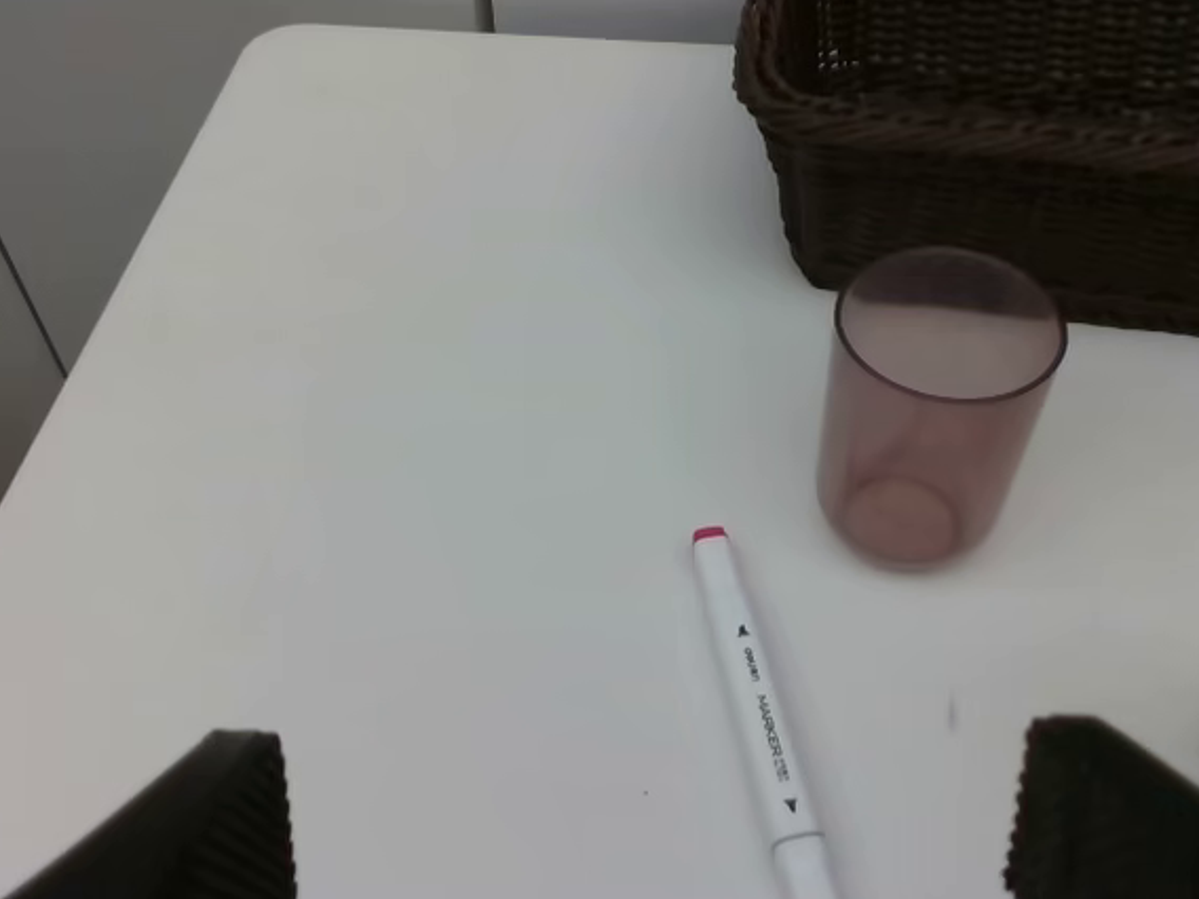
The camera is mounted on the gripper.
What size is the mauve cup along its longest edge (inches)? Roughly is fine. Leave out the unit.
4

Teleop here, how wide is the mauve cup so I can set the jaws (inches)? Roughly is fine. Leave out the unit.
2

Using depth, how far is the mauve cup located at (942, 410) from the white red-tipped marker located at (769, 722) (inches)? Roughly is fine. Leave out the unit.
4

